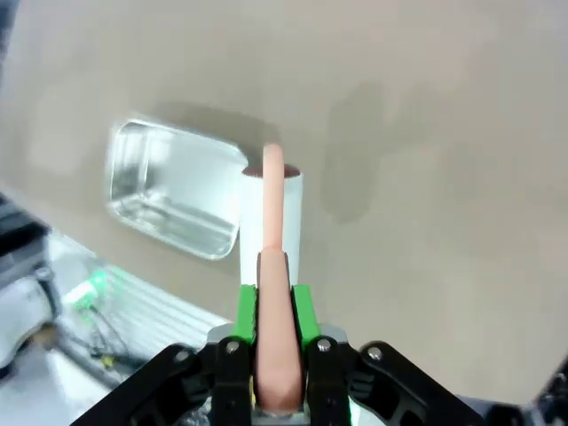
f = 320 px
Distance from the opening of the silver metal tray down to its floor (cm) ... 5.7 cm
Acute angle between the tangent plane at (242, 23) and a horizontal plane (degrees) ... 0°
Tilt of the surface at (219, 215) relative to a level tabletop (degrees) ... 5°
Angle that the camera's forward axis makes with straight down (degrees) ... 22°
